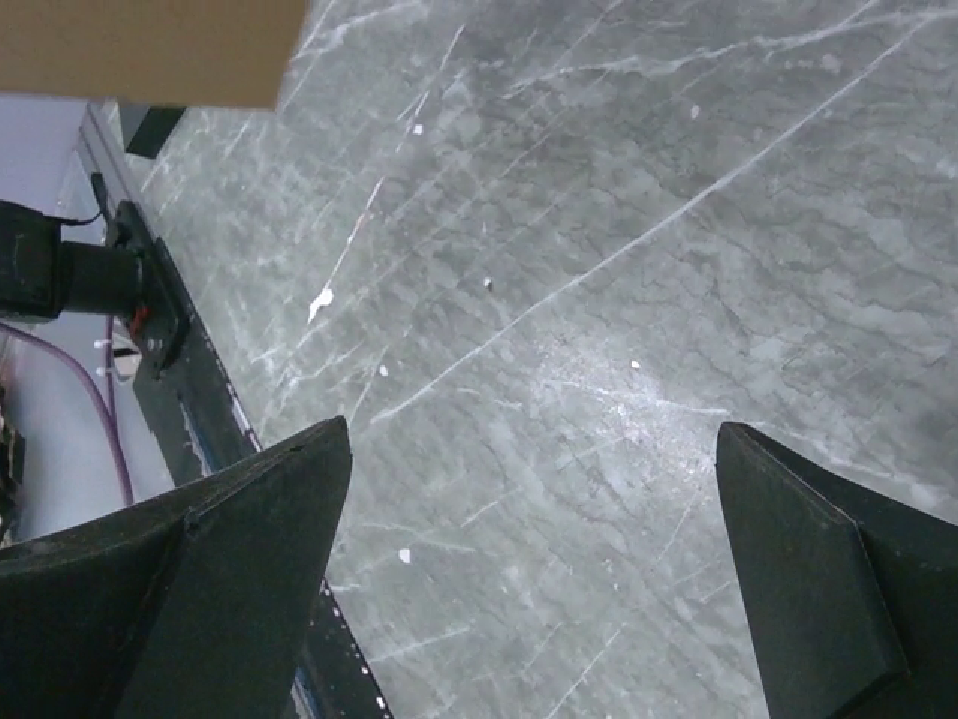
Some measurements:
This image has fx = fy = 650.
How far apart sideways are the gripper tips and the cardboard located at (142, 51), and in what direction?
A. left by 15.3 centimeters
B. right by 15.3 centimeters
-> A
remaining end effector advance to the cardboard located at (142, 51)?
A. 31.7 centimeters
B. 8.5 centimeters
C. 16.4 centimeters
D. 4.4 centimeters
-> C
